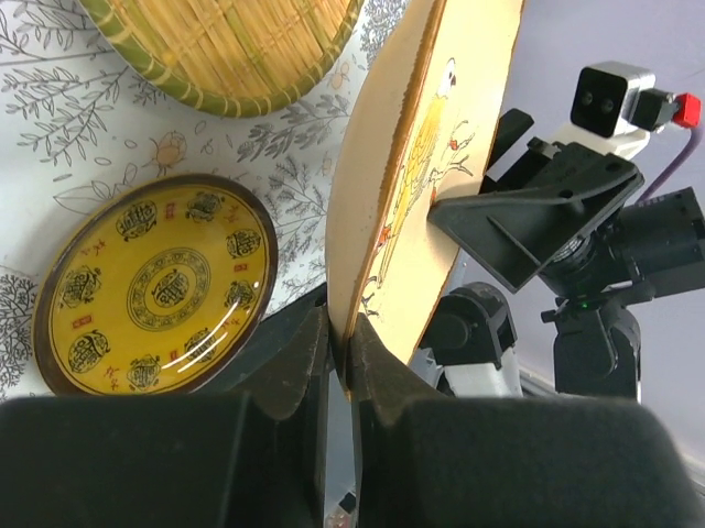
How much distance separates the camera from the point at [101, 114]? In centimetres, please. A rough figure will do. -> Depth: 19 centimetres.
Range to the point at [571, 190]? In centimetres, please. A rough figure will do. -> Estimated at 24 centimetres.
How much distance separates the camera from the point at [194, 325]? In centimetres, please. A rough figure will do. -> It's about 28 centimetres away.
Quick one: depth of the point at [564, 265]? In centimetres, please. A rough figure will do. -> It's about 33 centimetres away.
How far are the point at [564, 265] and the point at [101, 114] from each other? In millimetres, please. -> They're about 313 millimetres apart.
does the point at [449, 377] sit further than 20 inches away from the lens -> no
